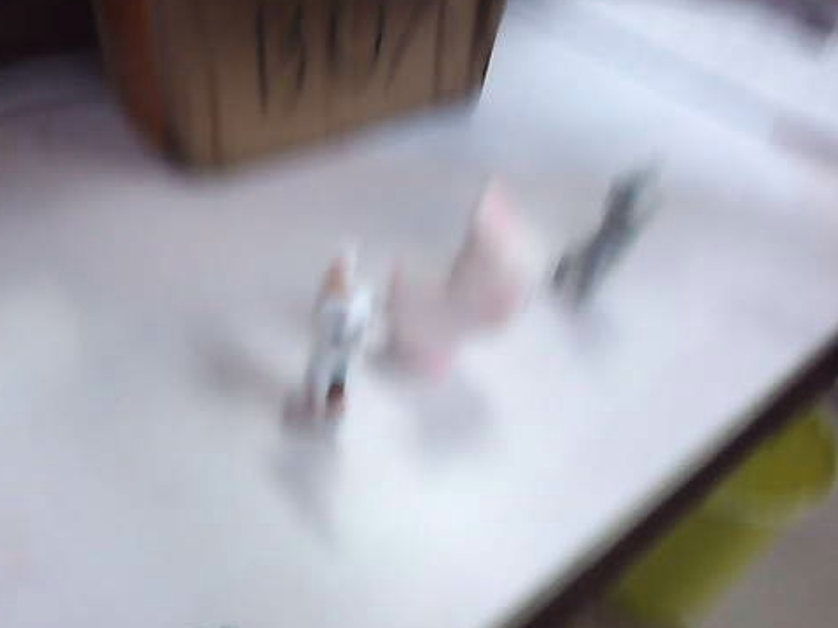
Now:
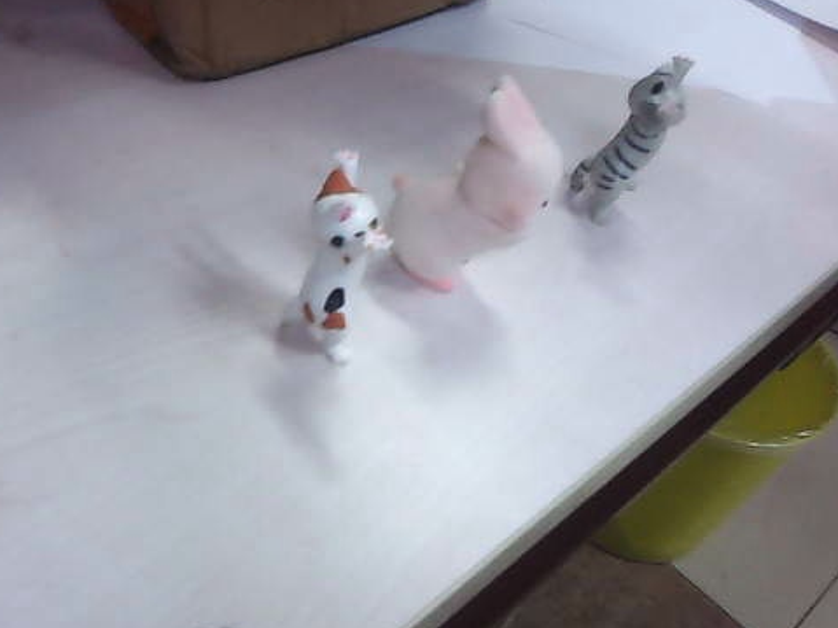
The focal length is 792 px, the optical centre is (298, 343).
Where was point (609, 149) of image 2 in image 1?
[590, 243]
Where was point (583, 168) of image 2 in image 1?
[565, 262]
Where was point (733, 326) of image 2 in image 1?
[714, 405]
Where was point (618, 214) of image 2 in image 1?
[601, 303]
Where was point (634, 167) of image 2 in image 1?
[613, 260]
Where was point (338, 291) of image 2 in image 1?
[340, 372]
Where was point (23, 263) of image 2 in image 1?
[43, 348]
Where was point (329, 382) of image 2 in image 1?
[332, 457]
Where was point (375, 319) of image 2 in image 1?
[374, 398]
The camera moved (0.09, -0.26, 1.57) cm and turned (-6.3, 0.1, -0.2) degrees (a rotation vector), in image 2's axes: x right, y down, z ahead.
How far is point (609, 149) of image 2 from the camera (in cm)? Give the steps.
In image 1: (590, 243)
Lens distortion: small
With the camera's turn undone = (590, 243) rotated by (6.3, -0.1, 0.2) degrees = (595, 154)
Shift in x = 595 − 609 = -14 px
Pixels from centre = 595 − 298 = 297 px
Depth = (focal length × move right − pixels from centre × move ahead) / shift = (792 × 0.09 − 297 × 1.57) / (-14) = (71.28 − 466.29) / (-14) = -395.01 / (-14) = 28.2 cm
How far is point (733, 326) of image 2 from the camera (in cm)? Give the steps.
In image 1: (714, 405)
Lens distortion: small
With the camera's turn undone = (714, 405) rotated by (6.3, -0.1, 0.2) degrees = (711, 319)
Shift in x = 711 − 733 = -22 px
Pixels from centre = 711 − 298 = 413 px
Depth = (focal length × move right − pixels from centre × move ahead) / shift = (792 × 0.09 − 413 × 1.57) / (-22) = (71.28 − 648.41) / (-22) = -577.13 / (-22) = 26.2 cm
